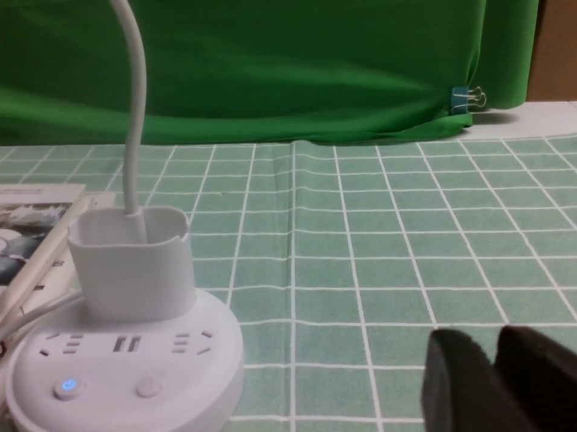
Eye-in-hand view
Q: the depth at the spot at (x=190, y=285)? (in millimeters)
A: Somewhere near 338 millimeters.
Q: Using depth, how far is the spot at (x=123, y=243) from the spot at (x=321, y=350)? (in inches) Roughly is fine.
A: Roughly 6 inches in a straight line.
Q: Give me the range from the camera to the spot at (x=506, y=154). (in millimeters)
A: That's 621 millimeters.
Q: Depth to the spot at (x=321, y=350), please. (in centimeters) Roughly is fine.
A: That's 36 centimeters.
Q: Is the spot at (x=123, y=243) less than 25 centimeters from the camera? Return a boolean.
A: False
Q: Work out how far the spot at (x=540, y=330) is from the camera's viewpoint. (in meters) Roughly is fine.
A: Looks like 0.37 meters.
